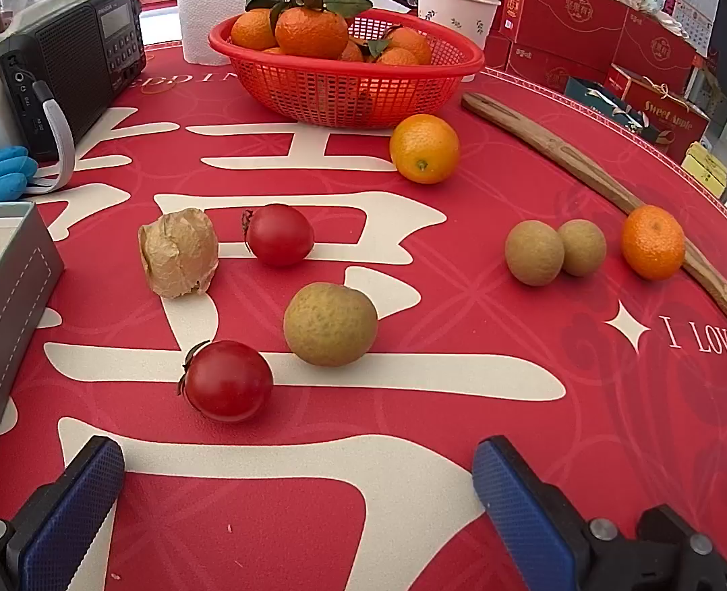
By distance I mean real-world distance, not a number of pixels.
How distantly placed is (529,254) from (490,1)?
23.9 cm

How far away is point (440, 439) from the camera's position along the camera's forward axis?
0.383 feet

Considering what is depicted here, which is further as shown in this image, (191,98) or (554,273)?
(191,98)

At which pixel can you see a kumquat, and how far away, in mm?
(423, 148), 175 mm

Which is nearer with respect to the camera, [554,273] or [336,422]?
[336,422]

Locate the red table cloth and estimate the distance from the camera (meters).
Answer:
[307, 538], 0.094 meters

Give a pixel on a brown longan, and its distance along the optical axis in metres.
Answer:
[330, 324], 0.112 metres

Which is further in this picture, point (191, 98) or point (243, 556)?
point (191, 98)

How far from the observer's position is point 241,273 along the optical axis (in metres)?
0.15

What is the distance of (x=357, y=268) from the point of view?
15.6 cm

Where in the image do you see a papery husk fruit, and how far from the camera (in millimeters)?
(177, 253), 122 millimeters

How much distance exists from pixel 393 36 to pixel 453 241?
16.9 cm

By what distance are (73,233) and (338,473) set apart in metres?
0.15

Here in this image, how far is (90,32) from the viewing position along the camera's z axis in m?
0.18

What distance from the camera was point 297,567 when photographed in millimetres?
88

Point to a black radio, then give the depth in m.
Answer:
(71, 65), 0.171 m

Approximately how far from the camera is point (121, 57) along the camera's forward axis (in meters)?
0.23

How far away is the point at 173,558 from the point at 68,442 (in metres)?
0.05

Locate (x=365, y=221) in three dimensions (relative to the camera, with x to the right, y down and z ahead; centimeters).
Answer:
(0.1, -3.1, 17.4)

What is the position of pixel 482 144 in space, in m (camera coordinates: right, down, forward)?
(0.075, -0.092, 0.236)

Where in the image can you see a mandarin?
(651,241)

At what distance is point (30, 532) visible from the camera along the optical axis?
0.05m

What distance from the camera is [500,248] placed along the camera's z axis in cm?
17.5
